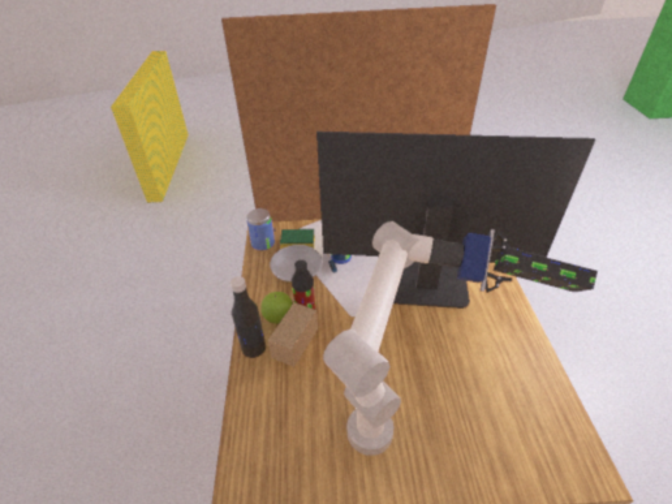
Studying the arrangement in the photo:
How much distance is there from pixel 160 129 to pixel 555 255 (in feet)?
7.585

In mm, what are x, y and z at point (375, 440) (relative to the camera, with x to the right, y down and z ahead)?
(77, 368, 845)

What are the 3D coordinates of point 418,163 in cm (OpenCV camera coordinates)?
(18.0, -19.3, 95.8)

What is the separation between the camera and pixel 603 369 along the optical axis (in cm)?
168.3

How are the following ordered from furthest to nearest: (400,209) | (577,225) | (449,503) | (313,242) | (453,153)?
(577,225)
(313,242)
(400,209)
(453,153)
(449,503)

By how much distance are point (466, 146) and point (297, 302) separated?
1.750ft

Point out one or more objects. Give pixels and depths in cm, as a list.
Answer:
- sponge (297, 237): 130.8 cm
- bottle (304, 285): 104.0 cm
- box (545, 270): 84.8 cm

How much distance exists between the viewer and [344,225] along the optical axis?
1.095 m

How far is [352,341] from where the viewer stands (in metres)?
0.666

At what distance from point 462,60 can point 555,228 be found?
64.6cm

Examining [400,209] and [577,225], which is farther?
[577,225]

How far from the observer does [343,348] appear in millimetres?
661

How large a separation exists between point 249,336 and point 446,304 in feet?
1.672

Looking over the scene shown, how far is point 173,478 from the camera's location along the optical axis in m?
1.405

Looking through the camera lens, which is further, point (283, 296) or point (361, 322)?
point (283, 296)

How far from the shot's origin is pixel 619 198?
2.505 metres

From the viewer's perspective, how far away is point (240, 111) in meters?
1.425

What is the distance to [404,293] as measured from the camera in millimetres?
1166
